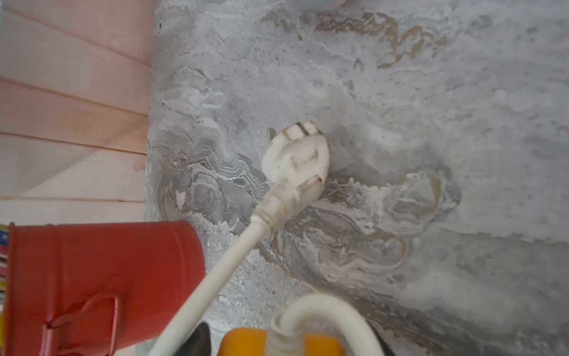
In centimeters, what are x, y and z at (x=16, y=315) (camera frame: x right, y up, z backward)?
(-14.1, -6.8, -13.1)

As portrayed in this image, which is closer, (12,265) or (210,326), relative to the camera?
(12,265)

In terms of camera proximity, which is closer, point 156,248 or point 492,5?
point 492,5

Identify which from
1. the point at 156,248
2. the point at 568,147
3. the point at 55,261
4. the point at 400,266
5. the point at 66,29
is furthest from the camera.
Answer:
the point at 66,29

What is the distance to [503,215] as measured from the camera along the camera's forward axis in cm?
8.5

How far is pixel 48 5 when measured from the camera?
0.304 metres

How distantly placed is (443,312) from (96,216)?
390 millimetres

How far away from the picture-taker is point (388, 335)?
0.106m

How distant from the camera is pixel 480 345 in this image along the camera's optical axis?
85 mm

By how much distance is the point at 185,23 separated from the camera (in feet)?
0.869

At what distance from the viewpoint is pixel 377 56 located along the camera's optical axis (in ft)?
0.393

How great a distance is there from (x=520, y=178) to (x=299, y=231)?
9.6 cm

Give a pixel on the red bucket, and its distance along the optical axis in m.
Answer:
(92,290), 0.154 m

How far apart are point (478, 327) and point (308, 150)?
0.090 meters

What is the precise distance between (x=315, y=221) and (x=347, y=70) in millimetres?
73

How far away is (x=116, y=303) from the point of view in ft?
0.521

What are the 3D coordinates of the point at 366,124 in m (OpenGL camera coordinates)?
(0.038, 0.023, -0.121)

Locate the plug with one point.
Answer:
[295,158]

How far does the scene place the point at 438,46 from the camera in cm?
10.3
